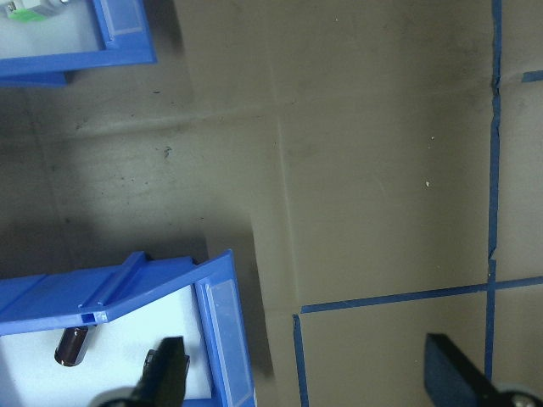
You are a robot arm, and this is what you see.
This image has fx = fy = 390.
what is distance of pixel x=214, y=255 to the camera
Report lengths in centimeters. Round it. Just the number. 45
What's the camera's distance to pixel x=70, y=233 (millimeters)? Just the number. 441
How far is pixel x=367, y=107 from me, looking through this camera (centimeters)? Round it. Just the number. 42
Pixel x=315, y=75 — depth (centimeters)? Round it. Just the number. 41
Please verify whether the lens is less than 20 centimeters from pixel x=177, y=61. no
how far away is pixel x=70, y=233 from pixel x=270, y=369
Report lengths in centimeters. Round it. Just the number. 29
